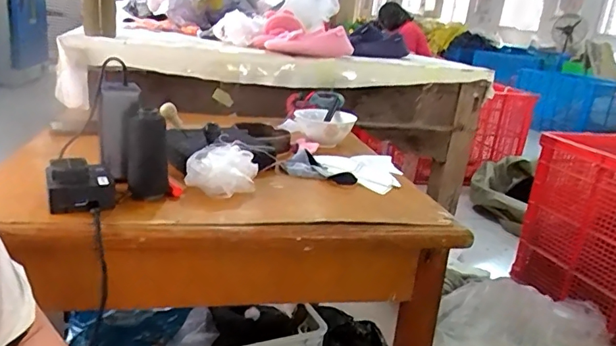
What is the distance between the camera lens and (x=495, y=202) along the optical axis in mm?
2192

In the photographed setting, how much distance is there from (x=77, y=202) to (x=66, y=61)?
0.64 m

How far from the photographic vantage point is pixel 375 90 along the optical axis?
134.5 cm

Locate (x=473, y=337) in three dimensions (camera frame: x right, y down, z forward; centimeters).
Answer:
(41.2, 40.9, 123.8)

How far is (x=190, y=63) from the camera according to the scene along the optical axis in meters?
1.09

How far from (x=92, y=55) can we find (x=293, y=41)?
449 mm

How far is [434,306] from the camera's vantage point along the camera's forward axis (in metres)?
0.68

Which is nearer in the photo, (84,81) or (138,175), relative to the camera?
(138,175)

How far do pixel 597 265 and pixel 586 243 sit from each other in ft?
0.22

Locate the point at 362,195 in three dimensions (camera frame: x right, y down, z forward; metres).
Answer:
(0.080, 0.034, 0.734)

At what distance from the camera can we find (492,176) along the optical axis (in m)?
2.40

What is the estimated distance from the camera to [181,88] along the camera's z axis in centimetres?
120.5

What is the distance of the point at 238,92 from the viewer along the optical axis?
1211 millimetres

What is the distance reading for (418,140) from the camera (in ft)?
4.66

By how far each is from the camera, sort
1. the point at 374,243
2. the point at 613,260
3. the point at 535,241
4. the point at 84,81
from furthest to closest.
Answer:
the point at 535,241, the point at 613,260, the point at 84,81, the point at 374,243

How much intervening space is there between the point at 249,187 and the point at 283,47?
0.62 metres

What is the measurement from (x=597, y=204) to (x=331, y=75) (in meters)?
0.85

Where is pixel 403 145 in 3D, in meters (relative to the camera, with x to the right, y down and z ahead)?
(0.267, -0.077, 1.393)

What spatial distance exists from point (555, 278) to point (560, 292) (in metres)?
0.04

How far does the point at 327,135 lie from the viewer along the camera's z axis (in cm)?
94.9

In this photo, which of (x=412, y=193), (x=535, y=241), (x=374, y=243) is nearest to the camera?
(x=374, y=243)

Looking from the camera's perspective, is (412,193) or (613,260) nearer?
(412,193)

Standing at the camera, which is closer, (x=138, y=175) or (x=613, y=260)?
(x=138, y=175)
